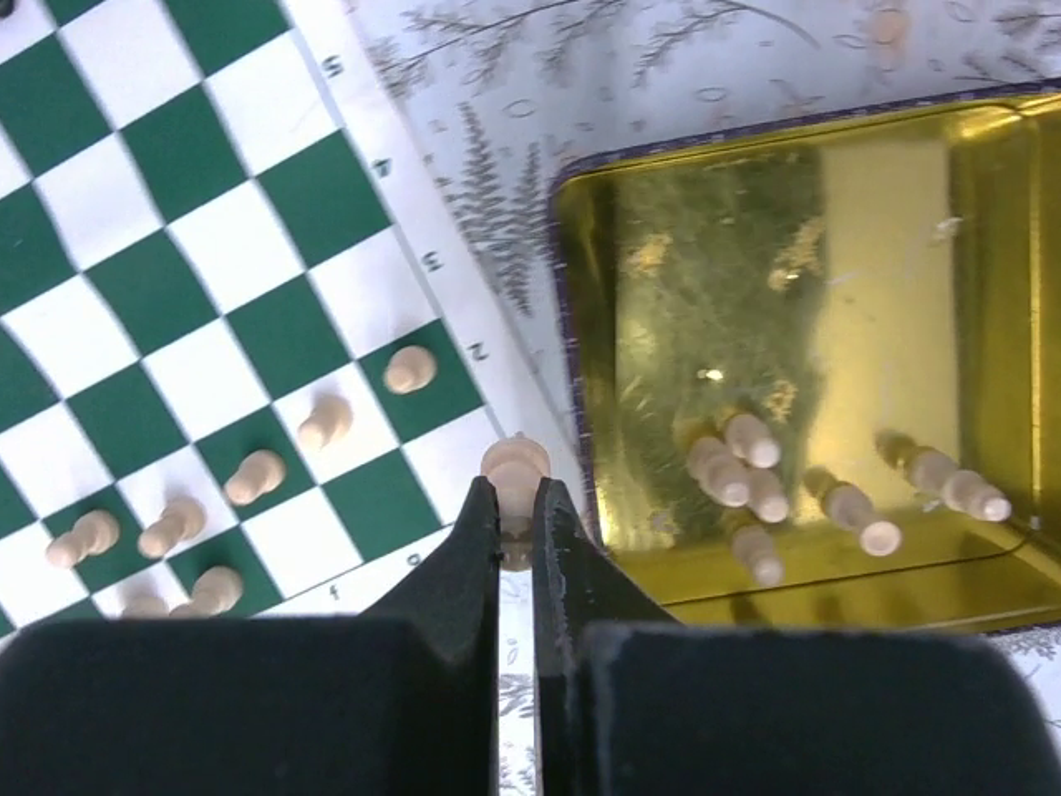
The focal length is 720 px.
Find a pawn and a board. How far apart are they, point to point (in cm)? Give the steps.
Pawn: at (181, 523), depth ≈ 27.4 cm
Board: at (141, 249), depth ≈ 26.2 cm
Difference across the image ≈ 10.3 cm
Depth difference = 27.4 − 26.2 = 1.2 cm
Straight-line distance = √(difference across the image² + depth difference²) = √(10.3² + 1.2²) = 10.4 cm
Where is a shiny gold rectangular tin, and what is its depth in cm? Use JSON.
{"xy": [859, 274], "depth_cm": 25.7}
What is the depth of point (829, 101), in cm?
24.8
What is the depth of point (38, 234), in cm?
26.1
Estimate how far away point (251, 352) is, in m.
0.27
